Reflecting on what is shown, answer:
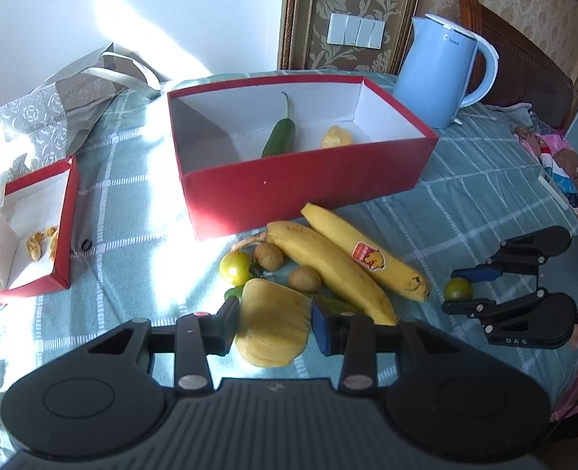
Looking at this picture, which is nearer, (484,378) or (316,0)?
(484,378)

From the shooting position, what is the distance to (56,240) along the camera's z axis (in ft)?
0.766

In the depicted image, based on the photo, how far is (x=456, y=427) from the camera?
0.040 meters

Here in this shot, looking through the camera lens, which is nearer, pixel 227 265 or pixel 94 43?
pixel 227 265

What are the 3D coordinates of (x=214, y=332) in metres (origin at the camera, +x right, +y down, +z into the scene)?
(-0.027, 0.036, 0.097)

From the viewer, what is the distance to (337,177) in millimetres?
291

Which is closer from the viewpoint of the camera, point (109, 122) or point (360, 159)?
point (360, 159)

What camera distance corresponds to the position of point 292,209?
0.303 meters

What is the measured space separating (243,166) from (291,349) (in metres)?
0.156

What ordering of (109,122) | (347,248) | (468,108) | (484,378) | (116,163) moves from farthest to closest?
(468,108) > (109,122) > (116,163) > (347,248) > (484,378)

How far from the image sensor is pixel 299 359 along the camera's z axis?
23.3cm

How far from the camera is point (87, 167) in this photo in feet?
1.113

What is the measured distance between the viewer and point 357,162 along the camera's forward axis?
282 mm

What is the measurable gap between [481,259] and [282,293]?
1.077 feet

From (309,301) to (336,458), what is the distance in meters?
0.105

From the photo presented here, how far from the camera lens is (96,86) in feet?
1.408

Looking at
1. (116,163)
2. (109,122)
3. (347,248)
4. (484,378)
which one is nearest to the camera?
(484,378)

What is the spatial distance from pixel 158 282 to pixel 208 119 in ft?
0.765

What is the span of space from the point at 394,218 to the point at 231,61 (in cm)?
62.3

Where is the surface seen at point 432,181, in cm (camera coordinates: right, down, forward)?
(23.0, -8.4, 40.3)

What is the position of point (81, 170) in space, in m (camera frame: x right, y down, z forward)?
(-0.314, -0.098, 0.334)

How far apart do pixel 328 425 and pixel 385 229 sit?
1.011 feet

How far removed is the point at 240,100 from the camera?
0.358 meters
